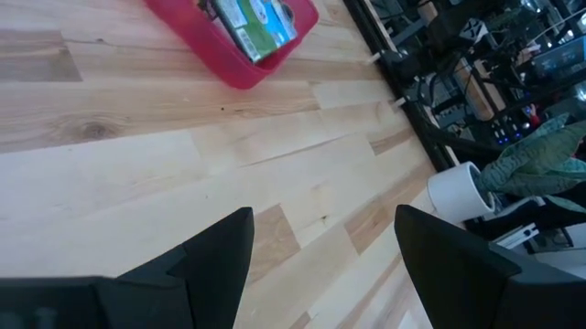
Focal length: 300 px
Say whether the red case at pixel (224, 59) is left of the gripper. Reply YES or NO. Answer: YES
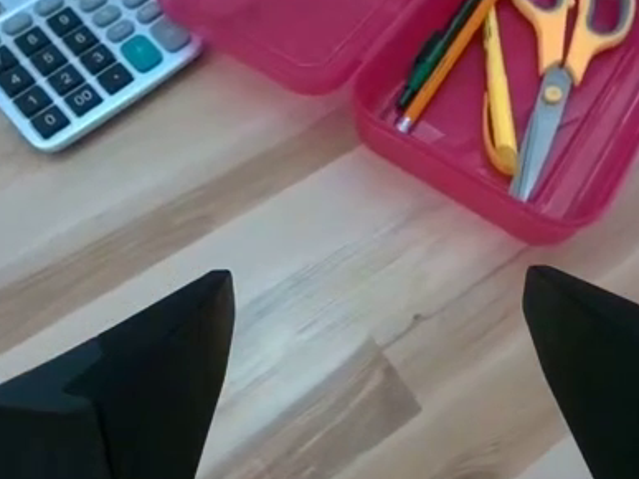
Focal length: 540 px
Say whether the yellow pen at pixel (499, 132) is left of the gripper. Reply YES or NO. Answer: NO
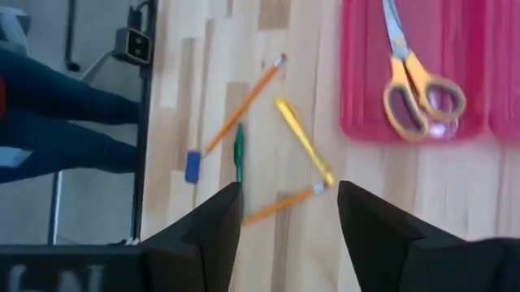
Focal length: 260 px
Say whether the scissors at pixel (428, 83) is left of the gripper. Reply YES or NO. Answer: NO
